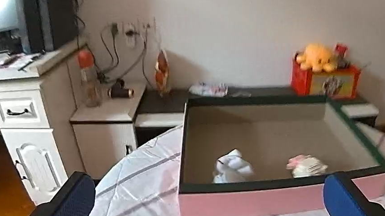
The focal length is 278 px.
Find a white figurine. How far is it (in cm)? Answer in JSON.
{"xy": [232, 167], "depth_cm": 34.5}
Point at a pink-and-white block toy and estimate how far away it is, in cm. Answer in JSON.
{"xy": [307, 165], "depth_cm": 35.8}
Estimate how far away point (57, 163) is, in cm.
102.3
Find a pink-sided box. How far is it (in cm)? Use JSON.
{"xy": [259, 201], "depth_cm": 30.5}
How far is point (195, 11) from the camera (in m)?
1.33
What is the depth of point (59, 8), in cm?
107.2
